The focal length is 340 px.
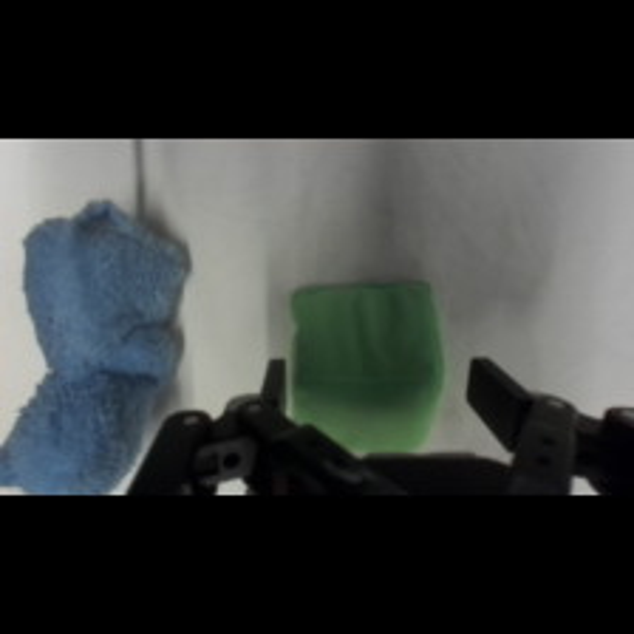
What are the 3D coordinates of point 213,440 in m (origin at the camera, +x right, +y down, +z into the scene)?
(-0.032, 0.038, 0.105)

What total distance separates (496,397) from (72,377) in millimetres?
189

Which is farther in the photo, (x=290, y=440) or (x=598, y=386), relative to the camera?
(x=598, y=386)

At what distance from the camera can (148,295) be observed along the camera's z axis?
178 mm

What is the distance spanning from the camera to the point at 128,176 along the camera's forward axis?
201 mm

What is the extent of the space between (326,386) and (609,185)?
18.2 cm

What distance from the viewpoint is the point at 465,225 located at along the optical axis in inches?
7.43

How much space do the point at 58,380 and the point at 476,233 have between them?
22.6cm

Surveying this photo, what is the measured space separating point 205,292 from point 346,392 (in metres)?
0.106

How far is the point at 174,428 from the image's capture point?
9.9 centimetres

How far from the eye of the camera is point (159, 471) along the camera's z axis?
0.084 meters

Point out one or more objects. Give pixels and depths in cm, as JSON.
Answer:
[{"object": "green triangle", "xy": [366, 366], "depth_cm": 15.9}]

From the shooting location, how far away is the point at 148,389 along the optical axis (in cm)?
18.6

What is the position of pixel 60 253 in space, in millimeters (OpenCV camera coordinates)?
(-120, -30, 160)

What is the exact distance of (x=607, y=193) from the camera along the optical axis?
0.594 ft

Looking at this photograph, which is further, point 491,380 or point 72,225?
point 72,225

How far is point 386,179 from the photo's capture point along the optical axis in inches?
7.47
